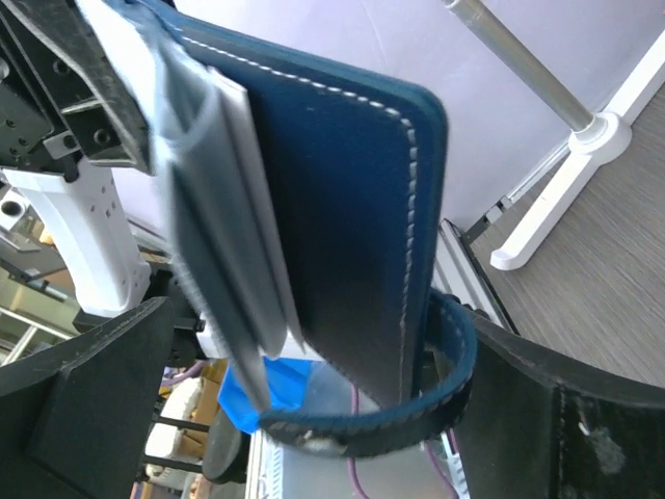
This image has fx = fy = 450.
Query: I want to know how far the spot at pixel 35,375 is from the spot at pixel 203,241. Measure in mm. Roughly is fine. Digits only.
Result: 39
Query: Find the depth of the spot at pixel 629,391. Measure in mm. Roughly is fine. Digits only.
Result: 74
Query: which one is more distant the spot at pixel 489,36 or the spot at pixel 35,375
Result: spot at pixel 489,36
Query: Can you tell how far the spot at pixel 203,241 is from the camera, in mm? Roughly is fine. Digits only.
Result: 87
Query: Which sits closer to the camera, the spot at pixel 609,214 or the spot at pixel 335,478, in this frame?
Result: spot at pixel 609,214
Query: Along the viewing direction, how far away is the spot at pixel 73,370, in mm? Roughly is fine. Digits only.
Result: 83
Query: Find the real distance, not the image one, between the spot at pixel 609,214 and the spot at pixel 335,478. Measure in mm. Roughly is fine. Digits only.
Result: 488
